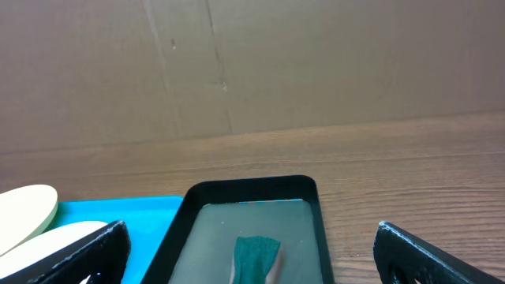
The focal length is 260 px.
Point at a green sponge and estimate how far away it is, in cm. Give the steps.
Location: (256, 252)
Opposite edges: (233, 259), (280, 259)
Apparent span = 280 - 233 = 47 px
Real span ~ 5.0 cm
Depth = focal length * real span / apparent span = 260 * 5.0 / 47 = 27.7 cm
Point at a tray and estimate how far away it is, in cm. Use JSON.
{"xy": [146, 213], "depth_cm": 41.3}
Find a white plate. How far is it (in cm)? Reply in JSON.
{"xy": [28, 203], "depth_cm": 45.3}
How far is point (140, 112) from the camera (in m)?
0.66
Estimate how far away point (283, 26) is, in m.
0.54
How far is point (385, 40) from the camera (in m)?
0.53
